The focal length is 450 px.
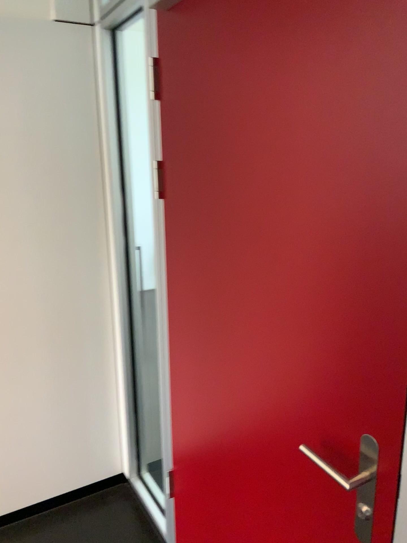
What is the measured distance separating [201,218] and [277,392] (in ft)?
1.66

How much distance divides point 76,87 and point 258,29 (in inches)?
43.1

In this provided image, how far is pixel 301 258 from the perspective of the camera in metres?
0.91

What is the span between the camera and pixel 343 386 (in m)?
0.87

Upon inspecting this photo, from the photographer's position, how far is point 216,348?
1.31m

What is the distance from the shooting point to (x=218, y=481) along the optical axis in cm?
142

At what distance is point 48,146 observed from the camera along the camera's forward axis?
1828 millimetres

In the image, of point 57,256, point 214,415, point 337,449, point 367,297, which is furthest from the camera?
point 57,256

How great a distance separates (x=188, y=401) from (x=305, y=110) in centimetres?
105

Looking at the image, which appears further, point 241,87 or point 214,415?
point 214,415

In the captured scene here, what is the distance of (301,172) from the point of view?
89 cm

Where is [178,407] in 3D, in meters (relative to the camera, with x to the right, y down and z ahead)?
(-0.09, 0.51, 1.62)

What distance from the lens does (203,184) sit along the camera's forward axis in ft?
4.03

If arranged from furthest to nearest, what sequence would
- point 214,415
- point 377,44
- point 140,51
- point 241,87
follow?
point 140,51, point 214,415, point 241,87, point 377,44

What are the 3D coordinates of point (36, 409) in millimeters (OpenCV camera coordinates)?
(-745, 643, 2023)

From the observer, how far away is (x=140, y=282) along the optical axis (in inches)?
80.4

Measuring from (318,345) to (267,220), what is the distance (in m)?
0.29

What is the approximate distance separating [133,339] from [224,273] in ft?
3.44

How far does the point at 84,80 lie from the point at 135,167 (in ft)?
1.32

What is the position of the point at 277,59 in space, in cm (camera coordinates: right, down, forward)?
(15, -42, 92)

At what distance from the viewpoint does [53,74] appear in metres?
1.79

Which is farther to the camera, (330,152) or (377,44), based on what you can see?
(330,152)

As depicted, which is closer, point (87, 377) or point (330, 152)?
point (330, 152)
